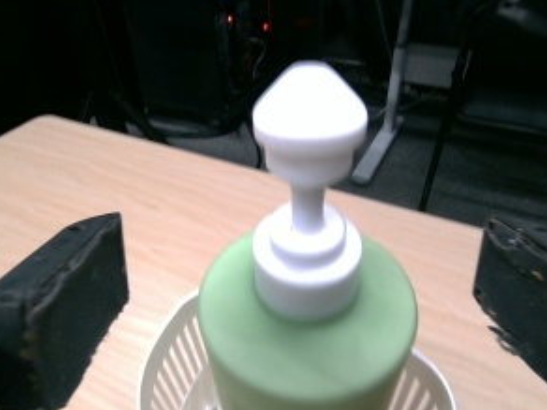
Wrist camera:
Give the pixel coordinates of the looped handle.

I don't see any looped handle in this image.

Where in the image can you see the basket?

<165, 379>

